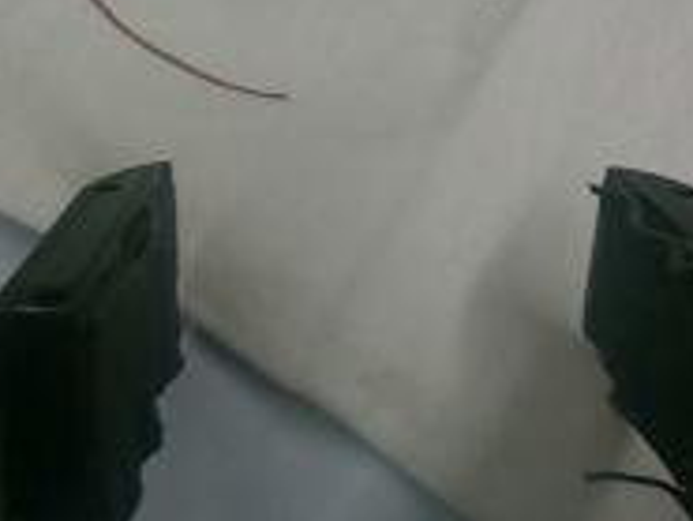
### Distance of the point at (136, 354) from the lens in mm?
79 mm

### Determine the additional camera distance of the point at (312, 118) over the point at (691, 380). In mm, please.
48 mm

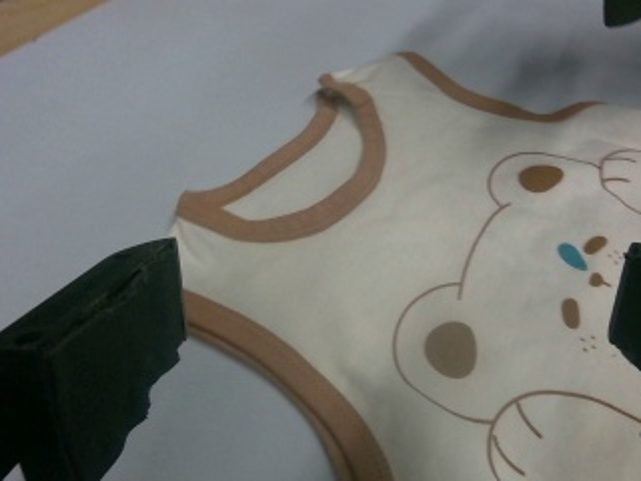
### Distance of the point at (633, 87) from the lens in mm?
273 mm

### Determine the additional camera distance of the point at (427, 127) over the point at (605, 233). In mm, please.
43 mm

